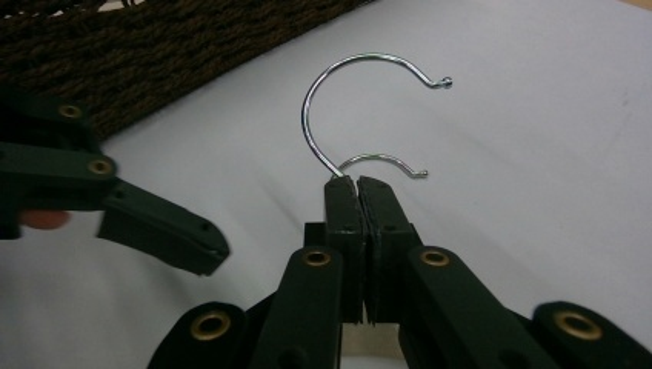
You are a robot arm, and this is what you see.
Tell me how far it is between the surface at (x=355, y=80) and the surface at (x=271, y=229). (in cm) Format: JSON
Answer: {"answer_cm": 11.7}
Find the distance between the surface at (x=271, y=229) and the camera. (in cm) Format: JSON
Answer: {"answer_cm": 16.6}
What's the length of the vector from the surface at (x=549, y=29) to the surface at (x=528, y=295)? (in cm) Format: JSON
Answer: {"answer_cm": 19.8}
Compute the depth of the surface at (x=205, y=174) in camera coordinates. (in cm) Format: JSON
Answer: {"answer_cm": 18.9}
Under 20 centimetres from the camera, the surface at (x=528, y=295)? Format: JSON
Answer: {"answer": true}
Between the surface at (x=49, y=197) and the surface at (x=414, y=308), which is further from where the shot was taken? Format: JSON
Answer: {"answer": "surface at (x=49, y=197)"}
